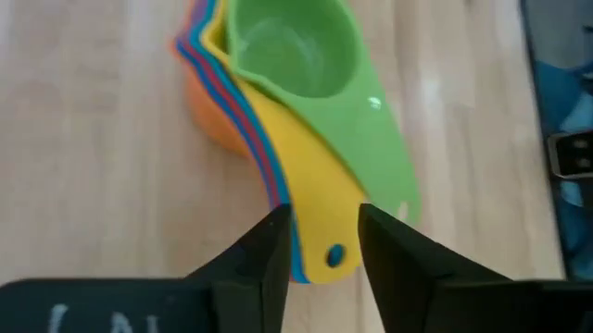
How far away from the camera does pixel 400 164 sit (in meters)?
0.135

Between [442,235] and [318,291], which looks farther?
[442,235]

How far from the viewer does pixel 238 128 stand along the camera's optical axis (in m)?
0.112

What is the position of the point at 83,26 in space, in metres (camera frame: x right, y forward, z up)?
(-0.108, 0.149, 0.072)

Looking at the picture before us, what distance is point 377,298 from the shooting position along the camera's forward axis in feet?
0.296

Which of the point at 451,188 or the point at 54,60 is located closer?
the point at 54,60

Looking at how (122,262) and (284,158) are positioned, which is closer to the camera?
(284,158)

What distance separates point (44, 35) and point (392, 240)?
0.178m

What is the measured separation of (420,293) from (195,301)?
0.160ft

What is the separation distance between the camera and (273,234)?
3.14 inches

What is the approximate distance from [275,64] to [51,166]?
111mm

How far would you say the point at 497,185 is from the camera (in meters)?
0.256

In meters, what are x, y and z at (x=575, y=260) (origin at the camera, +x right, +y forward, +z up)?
(0.262, 0.282, -0.086)

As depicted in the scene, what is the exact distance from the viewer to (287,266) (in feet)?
0.293

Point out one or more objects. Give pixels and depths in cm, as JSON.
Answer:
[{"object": "green cup", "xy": [296, 55], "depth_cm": 13.3}]

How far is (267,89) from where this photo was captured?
0.347ft

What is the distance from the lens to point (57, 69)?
0.141 meters

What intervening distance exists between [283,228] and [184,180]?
9.0 centimetres
